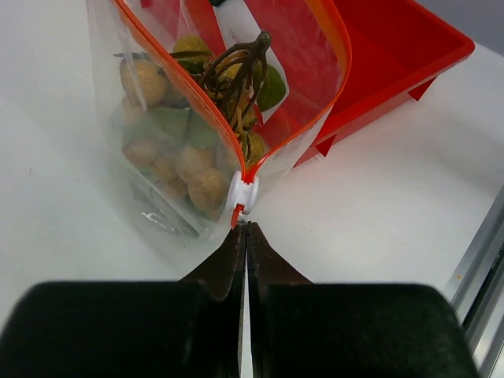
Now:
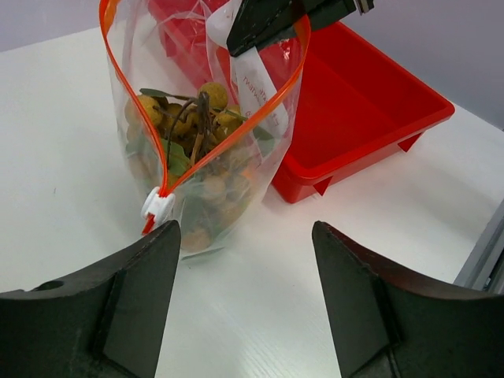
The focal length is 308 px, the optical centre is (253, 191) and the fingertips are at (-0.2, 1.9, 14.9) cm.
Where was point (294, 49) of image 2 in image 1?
out of view
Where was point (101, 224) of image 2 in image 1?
[88, 200]
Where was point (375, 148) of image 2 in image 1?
[382, 99]
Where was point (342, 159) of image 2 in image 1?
[347, 114]
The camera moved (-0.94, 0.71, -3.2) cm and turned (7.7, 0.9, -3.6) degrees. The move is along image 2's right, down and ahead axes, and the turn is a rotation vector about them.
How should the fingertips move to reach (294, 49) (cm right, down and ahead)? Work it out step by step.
Same point in image 1: out of view, so can't triangulate
Depth ~ 20.7 cm
Right of the camera ~ 2.8 cm
Down from the camera ~ -9.7 cm
From the fingertips = (right, down, depth) - fingertips = (2.8, -9.7, 20.7) - (-0.2, 1.9, 14.9) = (3.0, -11.6, 5.8) cm
Between the fingers? no
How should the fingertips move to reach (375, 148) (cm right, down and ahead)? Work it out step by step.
Same point in image 1: (382, 99)
Lens distortion: small
With the camera's turn undone = (382, 99) rotated by (-7.7, -0.9, 3.6) degrees = (377, 151)
Disparity in y = 151 - 148 = 3 px, too small to triangulate
Depth ~ 35.7 cm
Right of the camera = (x - centre x) * depth / focal length = (375 - 253) * 35.7 / 308 = 14.1 cm
Down from the camera = (y - centre y) * depth / focal length = (148 - 191) * 35.7 / 308 = -5.0 cm
From the fingertips = (right, down, depth) - fingertips = (14.1, -5.0, 35.7) - (-0.2, 1.9, 14.9) = (14.3, -6.9, 20.8) cm
Between the fingers? no
